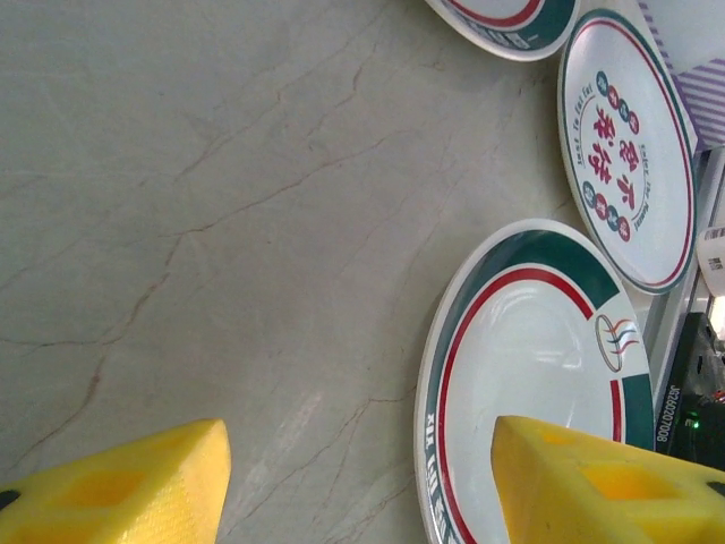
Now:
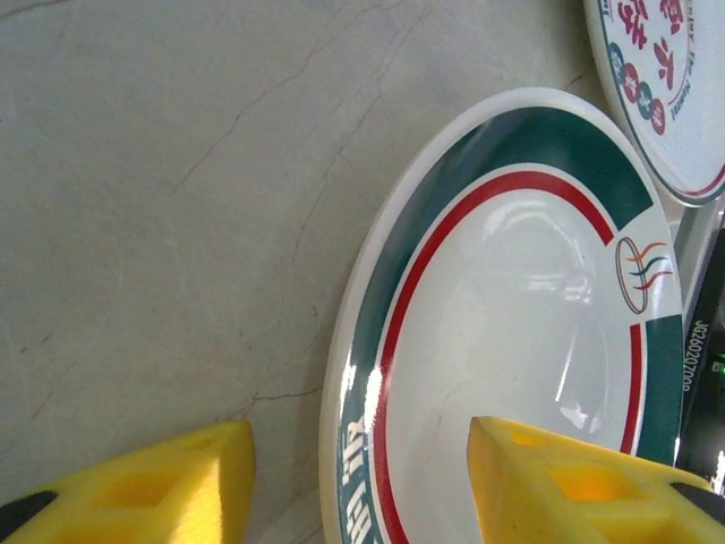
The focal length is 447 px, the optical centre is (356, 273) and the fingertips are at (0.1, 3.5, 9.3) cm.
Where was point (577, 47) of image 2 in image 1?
[561, 184]
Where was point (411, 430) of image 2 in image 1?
[459, 431]
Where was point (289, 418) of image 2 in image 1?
[387, 414]
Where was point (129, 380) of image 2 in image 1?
[312, 379]
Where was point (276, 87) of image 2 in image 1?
[386, 220]
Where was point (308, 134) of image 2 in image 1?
[401, 245]
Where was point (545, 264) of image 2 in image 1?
[545, 330]
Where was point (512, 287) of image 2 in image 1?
[524, 345]
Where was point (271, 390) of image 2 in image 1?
[378, 395]
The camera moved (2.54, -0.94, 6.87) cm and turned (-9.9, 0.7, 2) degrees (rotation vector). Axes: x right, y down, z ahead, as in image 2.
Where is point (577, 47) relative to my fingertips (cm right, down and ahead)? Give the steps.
In image 1: (561, 184)
Lens distortion: small
Corrected for the turn = (561, 184) rotated by (9.9, -0.7, -2) degrees = (560, 93)
Shift in y = 93 - 47 = 46 px
Pixels from centre = 93 - 273 = -180 px
Depth = (focal length × move down - pixels from centre × move ahead) / shift = (447 × (-0.94) - (-180) × 6.87) / 46 = (-420.18 - (-1236.6)) / 46 = 816.42 / 46 = 17.7 cm
Right of the camera ≈ 8.8 cm
Down from the camera ≈ -9.1 cm
From the fingertips = (right, down, depth) - fingertips = (8.8, -9.1, 17.7) - (0.1, 3.5, 9.3) = (8.7, -12.6, 8.4) cm
Between the fingers? no
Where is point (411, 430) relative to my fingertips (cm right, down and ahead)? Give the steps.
In image 1: (459, 431)
Lens distortion: small
Corrected for the turn = (459, 431) rotated by (9.9, -0.7, -2) degrees = (453, 345)
Shift in y = 345 - 430 = -85 px
Pixels from centre = 345 - 273 = 72 px
Depth = (focal length × move down - pixels from centre × move ahead) / shift = (447 × (-0.94) - 72 × 6.87) / (-85) = (-420.18 - 494.64) / (-85) = -914.82 / (-85) = 10.8 cm
Right of the camera = (x - centre x) × depth / focal length = (411 - 356) × 10.8 / 447 = 1.3 cm
Down from the camera = (y - centre y) × depth / focal length = (430 - 273) × 10.8 / 447 = 3.8 cm
From the fingertips = (right, down, depth) - fingertips = (1.3, 3.8, 10.8) - (0.1, 3.5, 9.3) = (1.2, 0.3, 1.5) cm
Between the fingers? maybe
